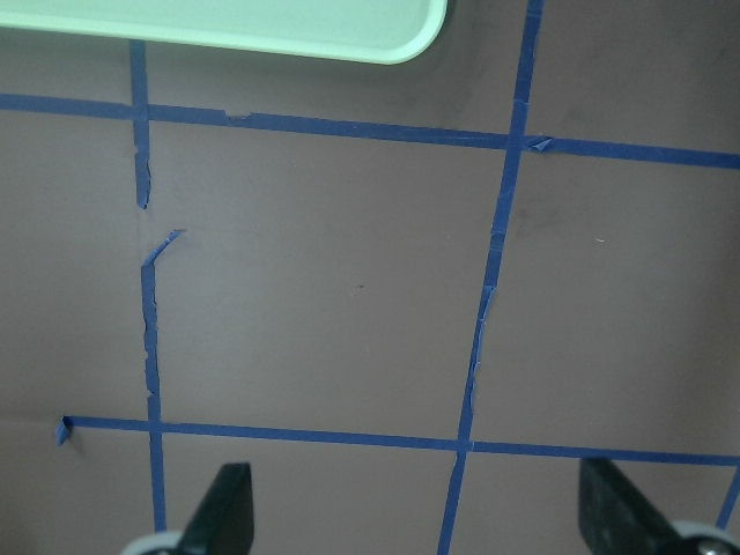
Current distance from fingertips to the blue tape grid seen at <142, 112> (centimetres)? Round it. Around 29cm, I'd say.
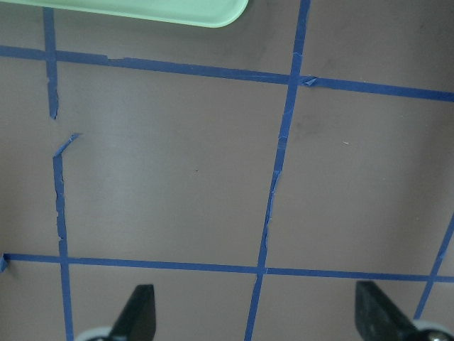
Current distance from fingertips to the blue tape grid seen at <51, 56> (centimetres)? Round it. Around 30cm, I'd say.
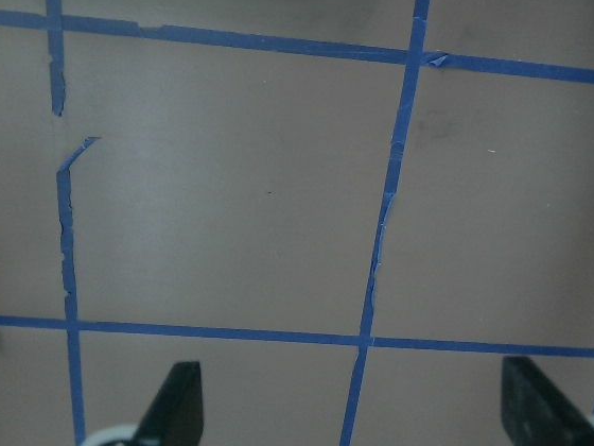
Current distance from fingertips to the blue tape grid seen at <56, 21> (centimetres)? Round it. Around 30cm, I'd say.
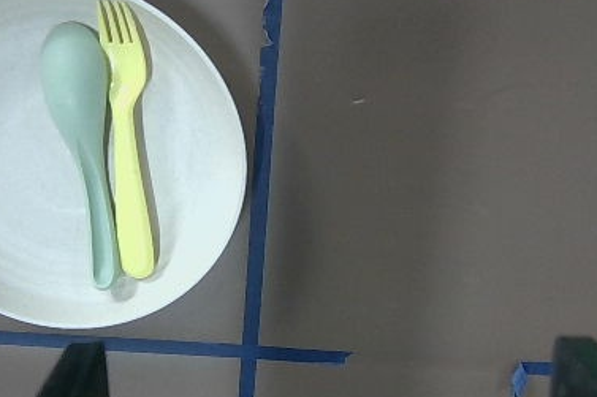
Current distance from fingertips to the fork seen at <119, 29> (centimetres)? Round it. Around 27cm, I'd say.
